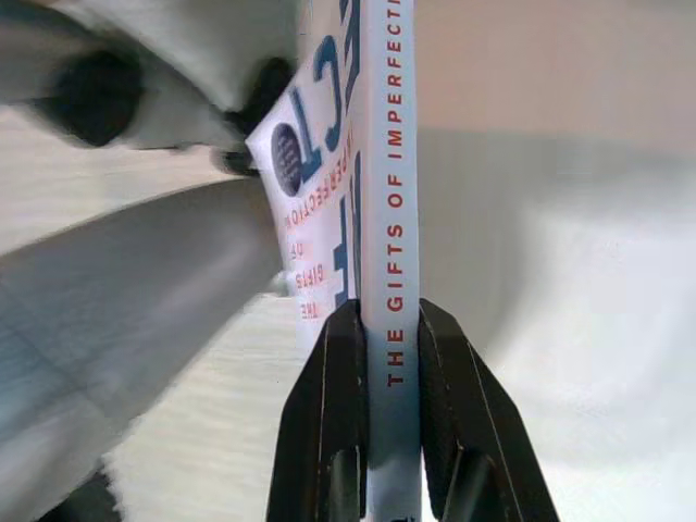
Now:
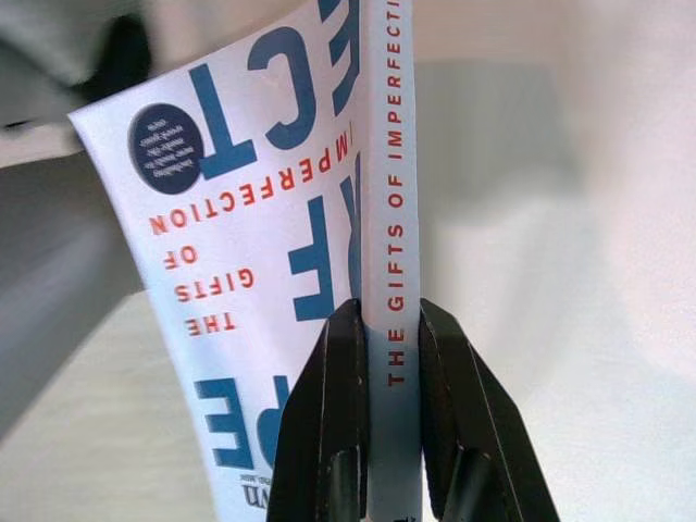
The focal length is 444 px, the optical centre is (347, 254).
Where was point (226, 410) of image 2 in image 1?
hidden
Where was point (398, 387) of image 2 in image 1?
moved
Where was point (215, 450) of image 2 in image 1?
hidden
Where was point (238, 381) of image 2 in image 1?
hidden
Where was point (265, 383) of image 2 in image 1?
hidden
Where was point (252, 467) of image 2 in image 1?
hidden
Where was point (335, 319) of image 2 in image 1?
on the gripper
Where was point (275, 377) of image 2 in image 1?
hidden
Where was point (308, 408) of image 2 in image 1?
on the gripper
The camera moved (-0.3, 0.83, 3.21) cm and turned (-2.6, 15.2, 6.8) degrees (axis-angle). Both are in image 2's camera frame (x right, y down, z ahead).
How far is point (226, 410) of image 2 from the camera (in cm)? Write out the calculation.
Match in image 1: hidden, so can't triangulate
Depth by eye ≈ 17.6 cm
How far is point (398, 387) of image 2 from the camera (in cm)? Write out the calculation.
Match in image 1: it moved, so can't triangulate
Depth by eye ≈ 8.0 cm
